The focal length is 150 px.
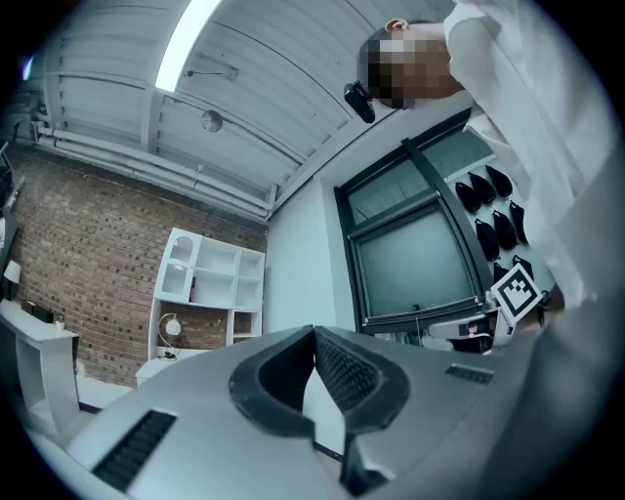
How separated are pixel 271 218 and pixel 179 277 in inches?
65.50

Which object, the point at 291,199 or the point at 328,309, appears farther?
the point at 291,199

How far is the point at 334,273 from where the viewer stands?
1159mm

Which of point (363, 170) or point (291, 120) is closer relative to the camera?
point (291, 120)

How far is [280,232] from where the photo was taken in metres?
2.006

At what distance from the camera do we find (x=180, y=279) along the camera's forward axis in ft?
3.427

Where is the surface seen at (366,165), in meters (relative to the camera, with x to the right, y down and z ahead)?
(0.620, -0.987, 1.511)

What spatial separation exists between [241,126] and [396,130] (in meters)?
1.646

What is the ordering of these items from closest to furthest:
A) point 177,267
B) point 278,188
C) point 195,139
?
point 177,267, point 195,139, point 278,188

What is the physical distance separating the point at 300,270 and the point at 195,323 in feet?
4.158

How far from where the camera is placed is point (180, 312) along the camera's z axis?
1.150 metres

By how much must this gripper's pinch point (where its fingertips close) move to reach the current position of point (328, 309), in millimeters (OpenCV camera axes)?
(109, 382, 947)

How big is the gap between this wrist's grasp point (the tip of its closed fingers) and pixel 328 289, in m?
1.038

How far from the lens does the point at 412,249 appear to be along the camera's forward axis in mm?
1055

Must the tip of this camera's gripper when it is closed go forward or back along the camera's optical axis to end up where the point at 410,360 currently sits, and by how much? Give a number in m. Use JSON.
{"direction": "back", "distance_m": 0.056}

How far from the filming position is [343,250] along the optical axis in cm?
137.7

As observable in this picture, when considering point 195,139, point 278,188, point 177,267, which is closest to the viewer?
point 177,267

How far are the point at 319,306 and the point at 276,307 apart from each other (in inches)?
27.16

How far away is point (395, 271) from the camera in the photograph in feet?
3.663

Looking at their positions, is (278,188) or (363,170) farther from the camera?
(278,188)

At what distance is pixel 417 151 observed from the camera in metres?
1.052

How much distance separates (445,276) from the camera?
82.6cm

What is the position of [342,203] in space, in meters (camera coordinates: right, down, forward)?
(0.354, -0.571, 1.714)

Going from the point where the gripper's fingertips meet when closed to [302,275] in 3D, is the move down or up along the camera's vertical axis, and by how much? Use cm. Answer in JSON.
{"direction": "down", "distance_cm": 18.7}

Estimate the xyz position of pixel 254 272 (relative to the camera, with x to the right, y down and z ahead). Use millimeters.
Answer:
(-757, 286, 1828)

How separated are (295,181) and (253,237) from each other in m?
1.020

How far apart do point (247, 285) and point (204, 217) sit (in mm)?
1080
